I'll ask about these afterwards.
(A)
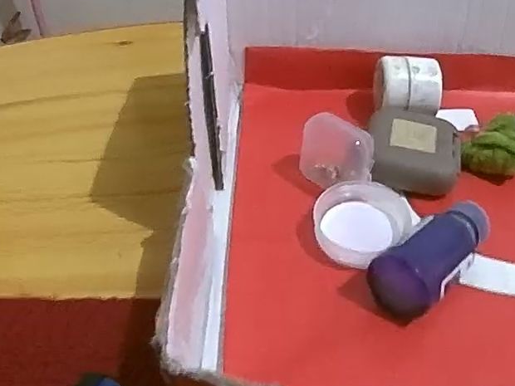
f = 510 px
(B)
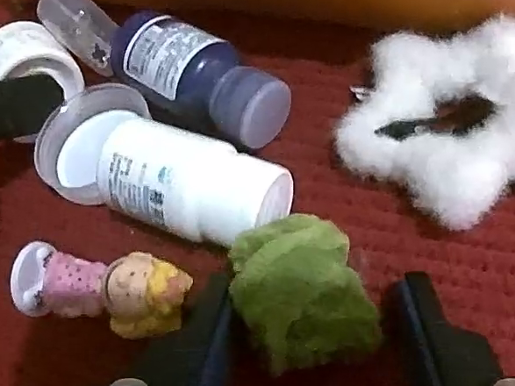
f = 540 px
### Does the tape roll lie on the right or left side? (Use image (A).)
right

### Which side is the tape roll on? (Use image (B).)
left

